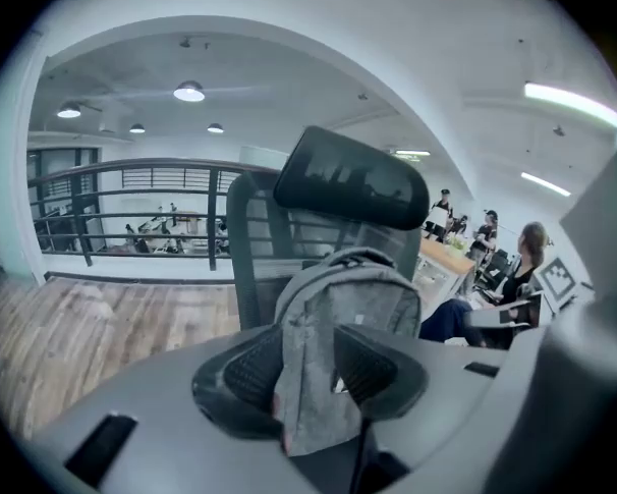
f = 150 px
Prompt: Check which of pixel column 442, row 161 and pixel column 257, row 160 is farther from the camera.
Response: pixel column 257, row 160

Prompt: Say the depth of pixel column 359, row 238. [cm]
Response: 33.9

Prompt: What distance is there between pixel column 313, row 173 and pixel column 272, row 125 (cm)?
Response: 579.7

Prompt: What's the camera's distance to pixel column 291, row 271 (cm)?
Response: 27.5

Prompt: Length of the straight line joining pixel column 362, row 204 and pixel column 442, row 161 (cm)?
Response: 568.7

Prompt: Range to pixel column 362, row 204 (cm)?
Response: 30.2

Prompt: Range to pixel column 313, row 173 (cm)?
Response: 24.6

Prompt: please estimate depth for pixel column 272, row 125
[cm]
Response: 431.0

